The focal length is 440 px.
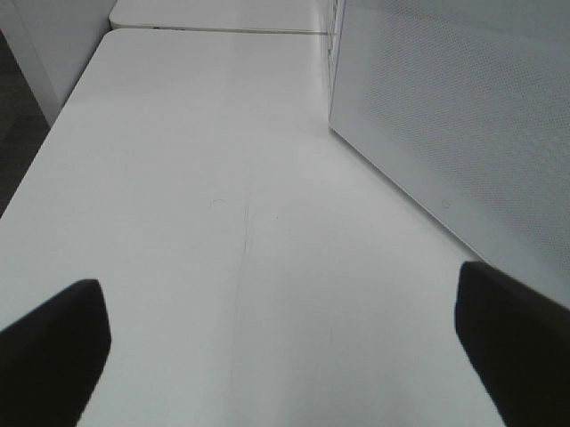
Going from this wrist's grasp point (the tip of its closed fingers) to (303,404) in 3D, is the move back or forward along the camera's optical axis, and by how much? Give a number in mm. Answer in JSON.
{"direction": "forward", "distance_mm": 223}

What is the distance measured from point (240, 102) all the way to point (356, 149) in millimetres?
171

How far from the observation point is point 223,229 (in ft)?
1.480

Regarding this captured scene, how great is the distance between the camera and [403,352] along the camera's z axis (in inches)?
14.66

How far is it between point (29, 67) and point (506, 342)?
1.925 feet

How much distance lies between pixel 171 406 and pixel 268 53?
0.497 meters

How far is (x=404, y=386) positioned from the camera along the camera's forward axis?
1.163 feet

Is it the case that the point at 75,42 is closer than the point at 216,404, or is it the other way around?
the point at 216,404

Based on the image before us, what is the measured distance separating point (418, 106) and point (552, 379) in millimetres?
347

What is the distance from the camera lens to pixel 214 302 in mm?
399

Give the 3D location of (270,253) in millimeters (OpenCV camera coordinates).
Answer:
(-13, 58, 434)

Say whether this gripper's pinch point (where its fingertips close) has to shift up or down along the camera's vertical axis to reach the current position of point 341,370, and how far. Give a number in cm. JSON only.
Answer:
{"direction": "down", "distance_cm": 11.3}

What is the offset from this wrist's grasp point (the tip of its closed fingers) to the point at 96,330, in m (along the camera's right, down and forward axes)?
(-0.048, 0.003, -0.007)

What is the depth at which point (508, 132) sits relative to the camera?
1.098ft

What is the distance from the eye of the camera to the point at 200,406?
13.49 inches

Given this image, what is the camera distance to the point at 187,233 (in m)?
0.448

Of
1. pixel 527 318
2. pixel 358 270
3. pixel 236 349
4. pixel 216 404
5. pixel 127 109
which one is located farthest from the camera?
pixel 127 109

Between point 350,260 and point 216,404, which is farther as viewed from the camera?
point 350,260

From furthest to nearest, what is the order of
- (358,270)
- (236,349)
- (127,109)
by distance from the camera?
(127,109)
(358,270)
(236,349)

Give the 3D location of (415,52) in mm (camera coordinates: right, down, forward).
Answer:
(113, -121, 379)

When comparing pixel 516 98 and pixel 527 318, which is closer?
pixel 527 318

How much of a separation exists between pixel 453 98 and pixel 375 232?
6.09 inches

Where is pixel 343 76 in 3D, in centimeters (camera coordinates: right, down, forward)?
(6.6, -12.8, 48.0)

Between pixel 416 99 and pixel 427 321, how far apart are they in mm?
199

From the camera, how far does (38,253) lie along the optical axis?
0.429 m

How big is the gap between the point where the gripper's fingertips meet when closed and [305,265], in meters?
0.308

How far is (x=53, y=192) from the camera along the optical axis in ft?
1.574
